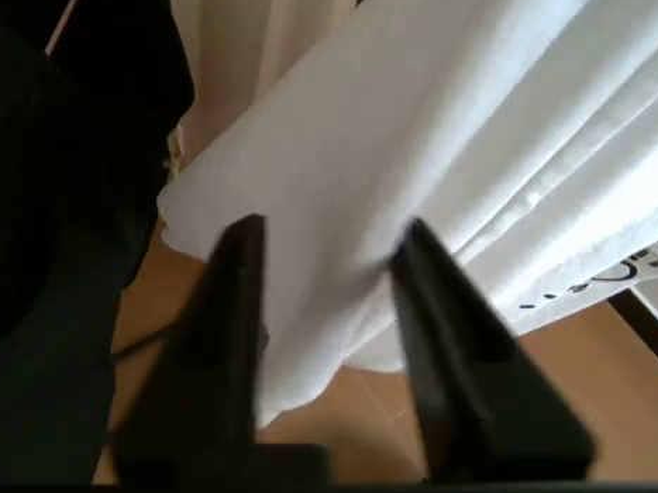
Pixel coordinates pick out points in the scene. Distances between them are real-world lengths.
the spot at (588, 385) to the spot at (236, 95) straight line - 120.9 cm.
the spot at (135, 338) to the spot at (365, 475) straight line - 64.6 cm.
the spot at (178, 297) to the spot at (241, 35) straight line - 64.9 cm.
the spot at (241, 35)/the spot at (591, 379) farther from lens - The spot at (591, 379).
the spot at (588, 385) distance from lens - 131.1 cm.
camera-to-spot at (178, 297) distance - 116.0 cm.
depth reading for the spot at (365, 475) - 108.8 cm.
